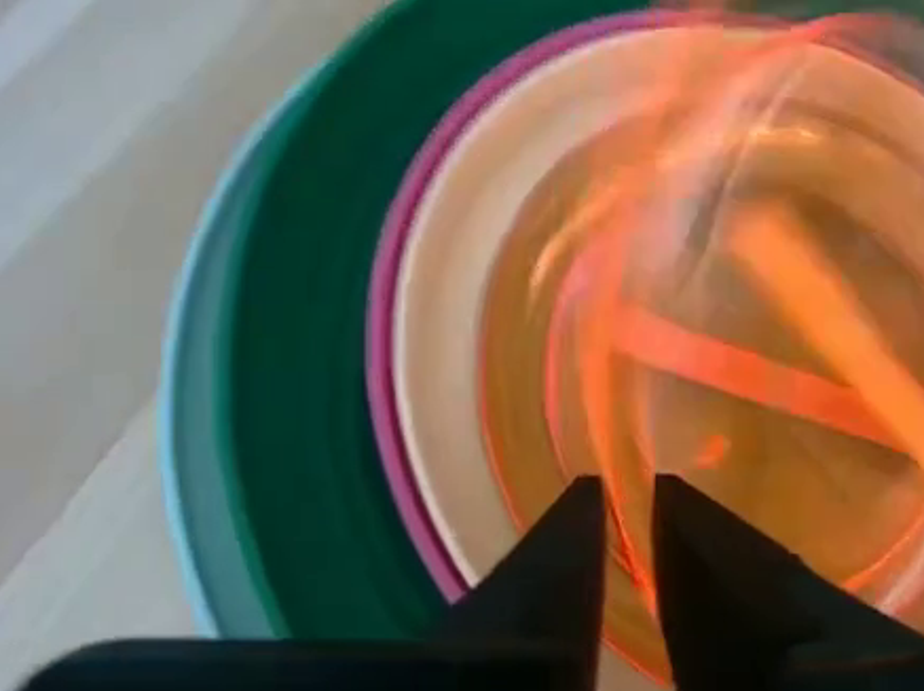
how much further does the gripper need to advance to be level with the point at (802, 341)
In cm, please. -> Around 7.2 centimeters to go.
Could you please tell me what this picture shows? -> A gripper is positioned over a set of nested round dishes or bowls in several colours, with blurry orange strips in the innermost one, on a pale surface.
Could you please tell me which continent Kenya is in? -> Kenya is in Africa.
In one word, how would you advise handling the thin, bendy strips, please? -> Gently
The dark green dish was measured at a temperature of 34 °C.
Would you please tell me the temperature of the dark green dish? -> 34 °C
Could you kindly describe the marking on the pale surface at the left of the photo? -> It has soft, diagonal bands of lighter and darker grey-beige.
